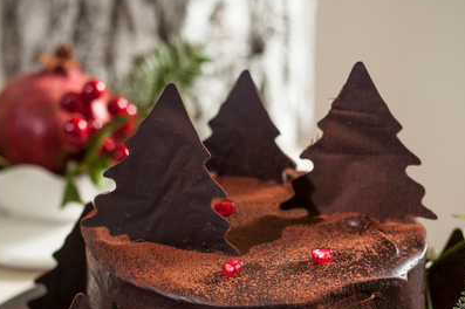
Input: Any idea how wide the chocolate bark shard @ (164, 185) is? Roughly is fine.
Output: Probably around 8 cm.
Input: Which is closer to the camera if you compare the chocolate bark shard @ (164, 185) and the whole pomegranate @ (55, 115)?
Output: the chocolate bark shard
